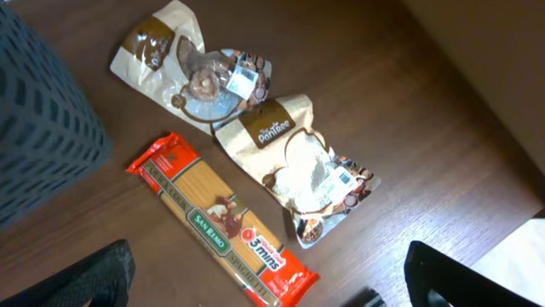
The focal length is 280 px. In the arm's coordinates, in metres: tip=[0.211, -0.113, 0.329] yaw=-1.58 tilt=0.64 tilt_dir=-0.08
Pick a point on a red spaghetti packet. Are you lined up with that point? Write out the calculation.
Red spaghetti packet: pixel (220, 230)
Spot straight below the gripper: (259, 223)
Offset right in the image ≈ -0.055 m
Offset up in the image ≈ -0.011 m
Image right, in the arm's axes = (cos(yaw), sin(yaw)) = (cos(-1.58), sin(-1.58)) = (-0.009, -1.000)
Image up, in the arm's axes = (-sin(yaw), cos(yaw)) = (1.000, -0.009)
Move = offset right × image right + offset up × image up = -0.055 × (-0.009, -1.000) + (-0.011) × (1.000, -0.009) = (-0.011, 0.055) m
New position = tip + move = (0.211, -0.113) + (-0.011, 0.055) = (0.200, -0.058) m
Distance to move = √((-0.011)² + 0.055²) = 0.056 m
Lined up (within 0.02 m)? 0.056 ≥ 0.02, so no
